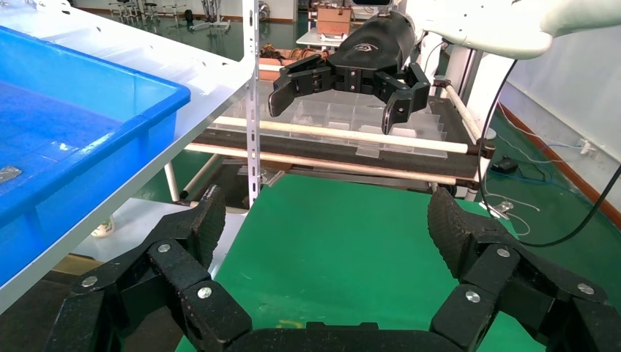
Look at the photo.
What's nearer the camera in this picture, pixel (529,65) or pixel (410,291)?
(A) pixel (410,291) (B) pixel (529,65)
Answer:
(A) pixel (410,291)
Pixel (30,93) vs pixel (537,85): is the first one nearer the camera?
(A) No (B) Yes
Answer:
(B) Yes
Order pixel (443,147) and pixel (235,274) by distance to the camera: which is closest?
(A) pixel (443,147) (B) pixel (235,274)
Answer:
(B) pixel (235,274)
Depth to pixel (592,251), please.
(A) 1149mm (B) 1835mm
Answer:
(B) 1835mm
